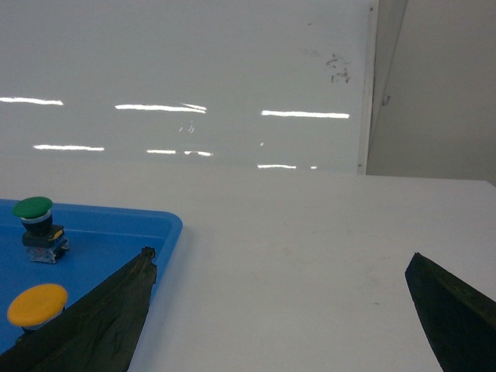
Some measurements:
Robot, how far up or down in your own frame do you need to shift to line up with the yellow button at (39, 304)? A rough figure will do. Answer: 124 millimeters down
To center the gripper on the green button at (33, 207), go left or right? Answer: left
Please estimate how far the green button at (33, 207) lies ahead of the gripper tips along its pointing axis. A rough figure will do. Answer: 210 millimeters
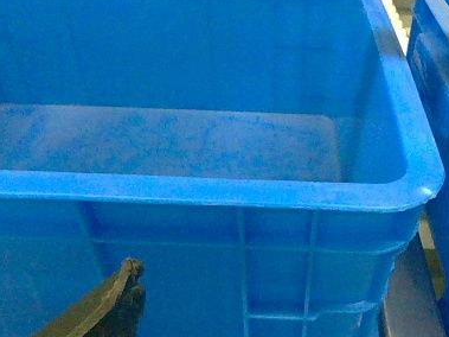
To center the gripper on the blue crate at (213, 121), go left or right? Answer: left
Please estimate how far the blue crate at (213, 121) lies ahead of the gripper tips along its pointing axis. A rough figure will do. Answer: 387 millimeters
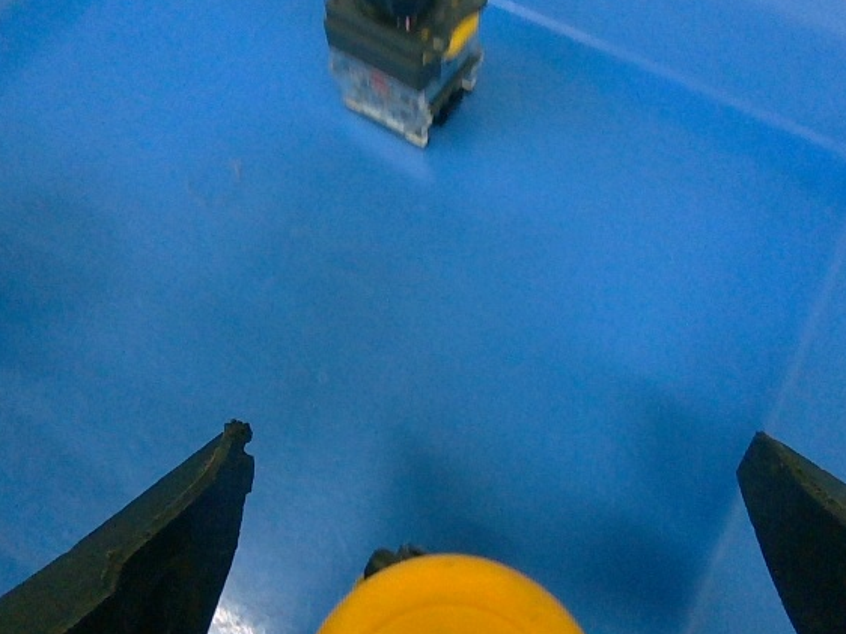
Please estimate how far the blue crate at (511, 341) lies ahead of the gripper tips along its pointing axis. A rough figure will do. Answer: 61 millimeters
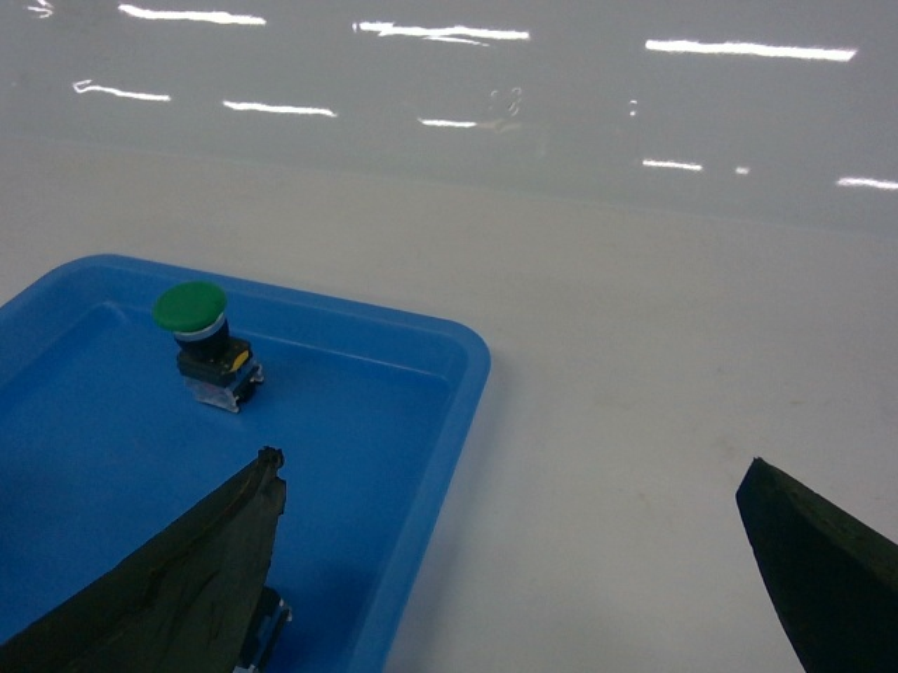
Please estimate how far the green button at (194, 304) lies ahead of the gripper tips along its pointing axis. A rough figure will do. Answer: 193 millimeters
